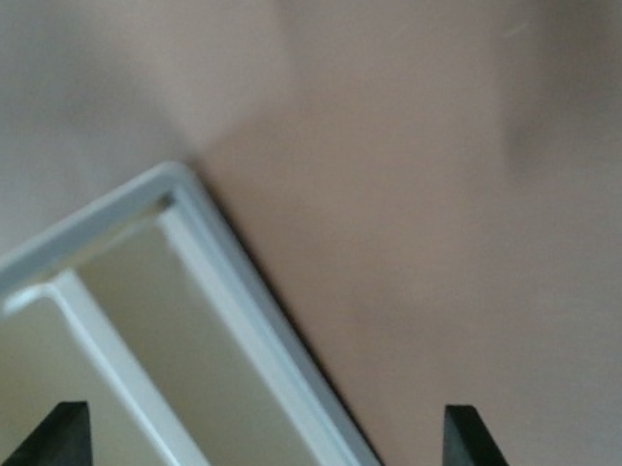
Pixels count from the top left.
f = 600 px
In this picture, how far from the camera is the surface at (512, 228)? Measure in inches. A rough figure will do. Maybe 9 in.
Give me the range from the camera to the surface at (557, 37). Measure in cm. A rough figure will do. It's roughly 18 cm from the lens.
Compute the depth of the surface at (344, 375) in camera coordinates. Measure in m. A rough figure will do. The depth is 0.33 m.
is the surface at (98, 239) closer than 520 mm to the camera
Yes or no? yes
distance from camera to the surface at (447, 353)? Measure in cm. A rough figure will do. Roughly 27 cm.
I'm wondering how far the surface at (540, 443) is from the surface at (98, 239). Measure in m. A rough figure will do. approx 0.22 m
